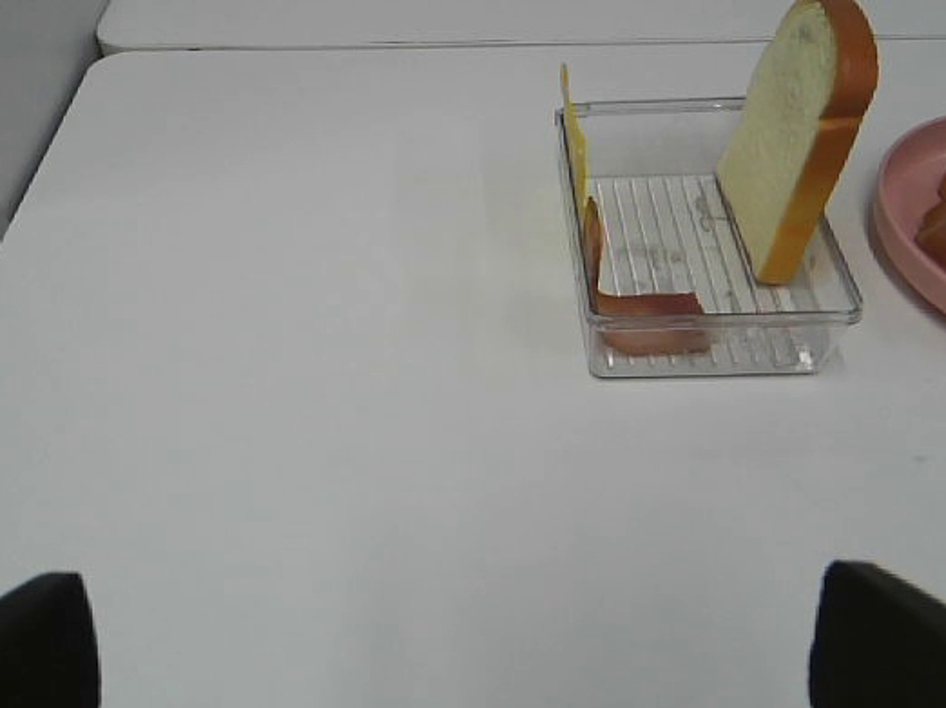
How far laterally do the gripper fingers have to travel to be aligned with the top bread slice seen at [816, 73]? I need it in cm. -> Around 18.5 cm right.
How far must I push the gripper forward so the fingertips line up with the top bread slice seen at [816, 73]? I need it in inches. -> Estimated 14.5 in.
